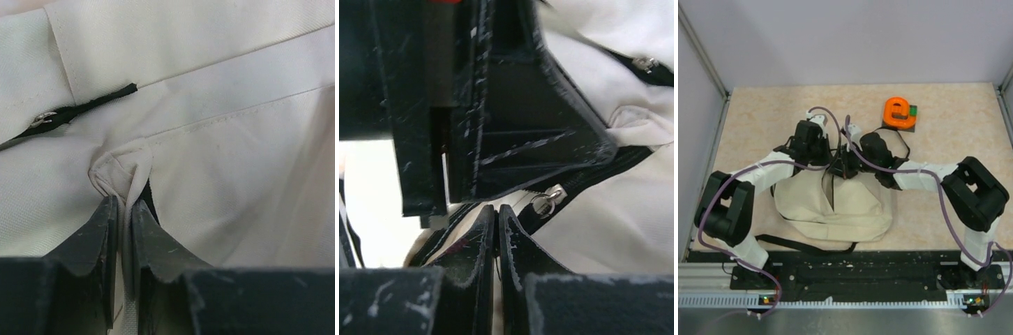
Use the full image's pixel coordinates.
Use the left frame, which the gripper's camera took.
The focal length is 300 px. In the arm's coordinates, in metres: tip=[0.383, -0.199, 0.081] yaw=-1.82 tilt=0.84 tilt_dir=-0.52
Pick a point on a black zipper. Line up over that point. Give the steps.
Black zipper: pixel (63, 116)
Spot straight below the gripper: (123, 206)
Offset right in the picture ~ -0.028 m
Offset up in the picture ~ 0.045 m
Picture right, in the arm's axes = (cos(yaw), sin(yaw)) = (cos(-1.82), sin(-1.82)) = (-0.247, -0.969)
Picture up, in the arm's axes = (-sin(yaw), cos(yaw)) = (0.969, -0.247)
Move = offset right * picture right + offset up * picture up = -0.028 * (-0.247, -0.969) + 0.045 * (0.969, -0.247) = (0.051, 0.016) m
Goal = tip + move = (0.383, -0.199) + (0.051, 0.016) = (0.434, -0.183) m
Length of the move = sqrt(0.051**2 + 0.016**2) = 0.053 m
Lined up already (within 0.02 m)? 0.053 >= 0.02, so no
